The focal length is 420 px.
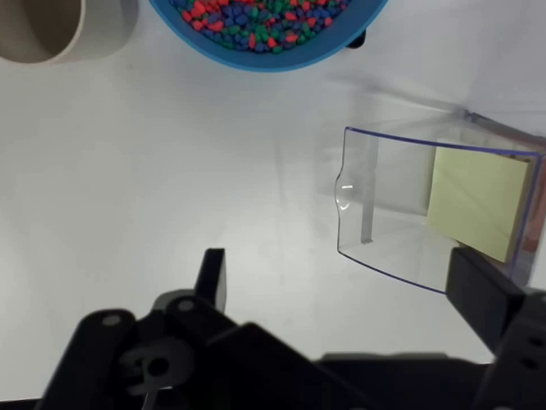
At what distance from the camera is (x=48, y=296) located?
43.6cm

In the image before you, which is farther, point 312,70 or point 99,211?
point 99,211

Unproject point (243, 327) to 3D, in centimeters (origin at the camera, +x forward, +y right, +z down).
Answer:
(9.7, -0.7, 2.9)

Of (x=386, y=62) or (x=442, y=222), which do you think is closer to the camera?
(x=386, y=62)

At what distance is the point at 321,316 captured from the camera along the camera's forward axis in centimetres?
44.5

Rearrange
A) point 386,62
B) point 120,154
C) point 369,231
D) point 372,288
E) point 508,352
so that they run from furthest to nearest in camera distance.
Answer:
point 372,288 → point 369,231 → point 120,154 → point 386,62 → point 508,352

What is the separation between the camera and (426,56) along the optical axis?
338mm

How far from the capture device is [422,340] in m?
0.46

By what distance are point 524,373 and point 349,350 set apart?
0.41 metres

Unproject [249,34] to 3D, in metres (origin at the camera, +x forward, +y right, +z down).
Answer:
(0.286, -0.016, -0.117)

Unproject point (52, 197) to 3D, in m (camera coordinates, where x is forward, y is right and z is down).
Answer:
(0.389, -0.209, -0.007)

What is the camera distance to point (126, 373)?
0.10 m

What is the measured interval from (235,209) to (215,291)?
0.27 meters

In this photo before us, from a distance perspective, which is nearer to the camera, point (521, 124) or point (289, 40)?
point (289, 40)

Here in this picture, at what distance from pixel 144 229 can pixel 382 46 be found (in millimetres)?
268

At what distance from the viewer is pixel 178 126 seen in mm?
361

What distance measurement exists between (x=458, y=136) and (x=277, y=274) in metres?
0.21

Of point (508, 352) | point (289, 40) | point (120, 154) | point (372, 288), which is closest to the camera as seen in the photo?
point (508, 352)

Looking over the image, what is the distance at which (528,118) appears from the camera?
0.36m

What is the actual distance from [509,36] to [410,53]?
75 mm

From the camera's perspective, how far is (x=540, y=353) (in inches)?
3.52

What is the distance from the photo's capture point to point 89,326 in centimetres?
10.4

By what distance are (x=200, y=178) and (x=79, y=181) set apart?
113mm
